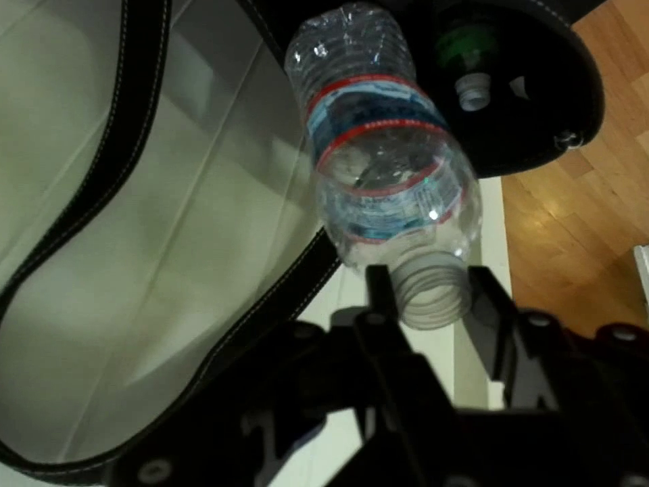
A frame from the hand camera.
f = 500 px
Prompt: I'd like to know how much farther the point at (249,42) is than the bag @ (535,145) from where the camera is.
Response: The point at (249,42) is farther by 17.1 cm.

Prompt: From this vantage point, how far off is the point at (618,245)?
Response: 139.8 cm.

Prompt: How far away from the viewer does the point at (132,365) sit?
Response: 33.0 cm, roughly.

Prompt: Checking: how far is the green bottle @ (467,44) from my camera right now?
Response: The camera is 42.0 cm from the green bottle @ (467,44).

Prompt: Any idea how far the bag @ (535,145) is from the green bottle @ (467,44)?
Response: Around 11.7 cm, point to point.

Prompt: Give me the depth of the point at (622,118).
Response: Looks like 111.2 cm.

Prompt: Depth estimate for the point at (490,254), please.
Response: 62.8 cm, roughly.

